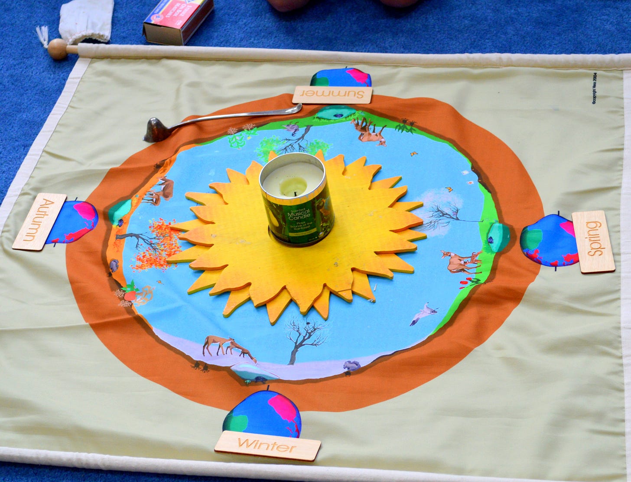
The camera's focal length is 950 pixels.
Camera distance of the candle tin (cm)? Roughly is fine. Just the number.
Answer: 106
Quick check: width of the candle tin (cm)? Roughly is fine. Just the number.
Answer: 7
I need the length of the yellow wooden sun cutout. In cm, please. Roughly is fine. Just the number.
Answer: 30
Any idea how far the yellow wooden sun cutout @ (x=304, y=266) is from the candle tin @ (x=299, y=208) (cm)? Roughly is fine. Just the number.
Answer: 8
